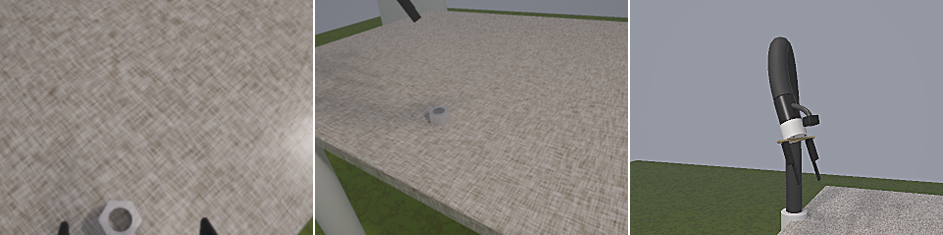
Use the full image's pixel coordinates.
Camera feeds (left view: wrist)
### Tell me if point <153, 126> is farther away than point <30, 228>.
Yes.

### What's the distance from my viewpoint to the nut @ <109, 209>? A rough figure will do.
30 cm or so.

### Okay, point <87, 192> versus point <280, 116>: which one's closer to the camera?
Point <87, 192> is in front.

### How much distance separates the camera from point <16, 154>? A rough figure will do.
It's roughly 33 cm from the lens.

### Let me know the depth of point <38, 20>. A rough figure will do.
That's 40 cm.

